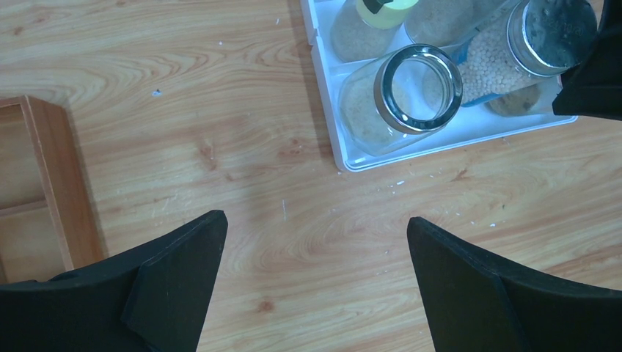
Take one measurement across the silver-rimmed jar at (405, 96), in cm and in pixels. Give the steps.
Actual size: about 10.1 cm
Endpoints: (343, 122), (459, 74)
Size in the image = sqrt((459 - 343)^2 + (122 - 74)^2) = 126 px
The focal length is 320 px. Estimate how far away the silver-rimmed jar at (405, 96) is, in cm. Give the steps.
Depth = focal length * actual size / size in the image = 320 * 10.1 / 126 = 25.7 cm
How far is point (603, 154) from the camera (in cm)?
39.2
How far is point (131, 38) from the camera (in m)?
0.315
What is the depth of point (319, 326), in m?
0.343
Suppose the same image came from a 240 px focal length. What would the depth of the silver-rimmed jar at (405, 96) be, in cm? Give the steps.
Depth = focal length * actual size / size in the image = 240 * 10.1 / 126 = 19.2 cm
